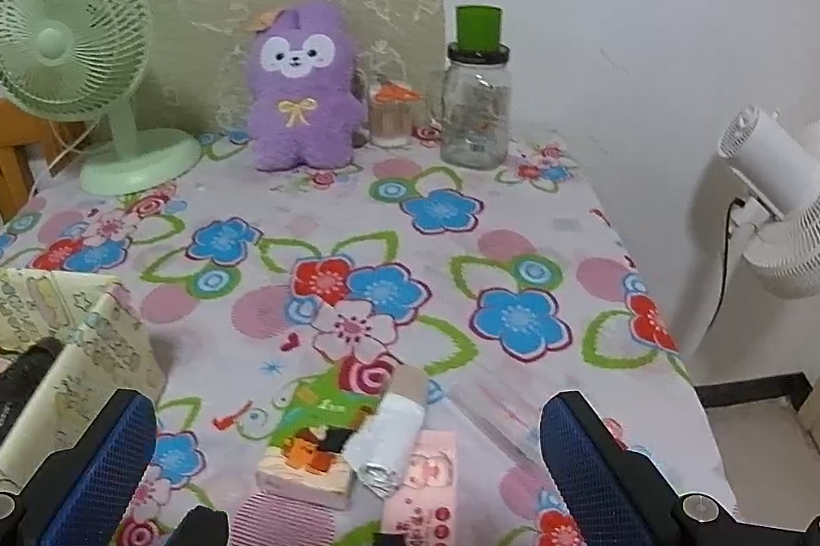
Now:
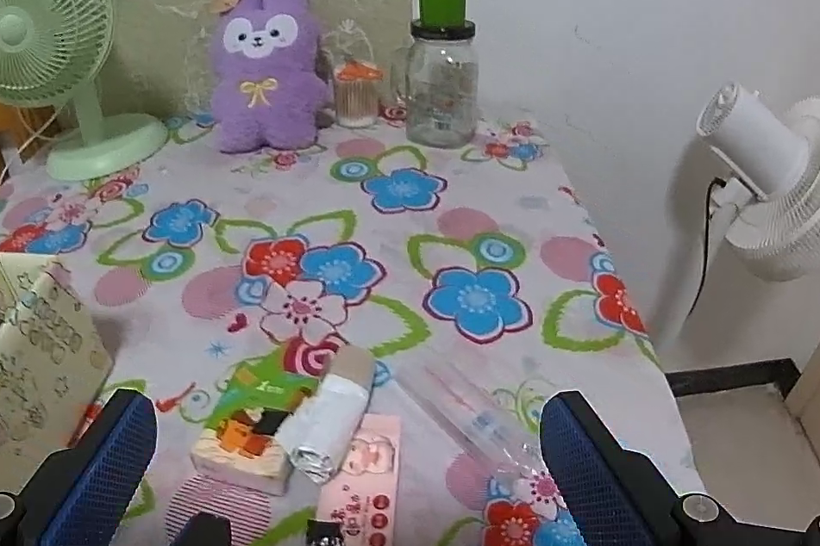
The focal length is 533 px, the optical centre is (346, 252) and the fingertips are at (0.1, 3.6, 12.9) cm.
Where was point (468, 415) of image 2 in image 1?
[521, 431]
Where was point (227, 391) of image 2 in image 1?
[288, 409]
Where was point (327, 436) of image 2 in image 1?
[391, 452]
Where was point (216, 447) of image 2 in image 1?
[283, 464]
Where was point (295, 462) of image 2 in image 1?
[361, 477]
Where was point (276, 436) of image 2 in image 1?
[342, 453]
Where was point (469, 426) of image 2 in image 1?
[523, 441]
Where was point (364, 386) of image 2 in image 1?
[420, 403]
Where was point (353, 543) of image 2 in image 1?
out of view
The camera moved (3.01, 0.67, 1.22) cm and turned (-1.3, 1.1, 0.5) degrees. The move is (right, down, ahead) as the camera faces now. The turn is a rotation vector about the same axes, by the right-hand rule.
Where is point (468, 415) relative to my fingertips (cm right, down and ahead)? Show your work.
Match in image 1: (521, 431)
Lens distortion: too large to triangulate
Depth by eye ≈ 28.7 cm
Right of the camera ≈ 6.9 cm
Down from the camera ≈ 9.3 cm
From the fingertips = (right, down, depth) - fingertips = (6.9, 9.3, 28.7) - (0.1, 3.6, 12.9) = (6.8, 5.7, 15.8) cm
Between the fingers? no
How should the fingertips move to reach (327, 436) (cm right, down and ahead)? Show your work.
Match in image 1: (391, 452)
Lens distortion: too large to triangulate
Depth by eye ≈ 26.3 cm
Right of the camera ≈ -1.0 cm
Down from the camera ≈ 9.5 cm
From the fingertips = (right, down, depth) - fingertips = (-1.0, 9.5, 26.3) - (0.1, 3.6, 12.9) = (-1.1, 5.9, 13.4) cm
Between the fingers? no
